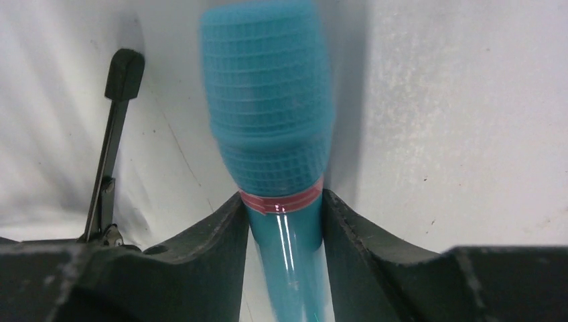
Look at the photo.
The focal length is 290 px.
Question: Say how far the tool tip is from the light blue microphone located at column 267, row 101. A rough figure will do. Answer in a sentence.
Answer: The gap is 0.07 m.

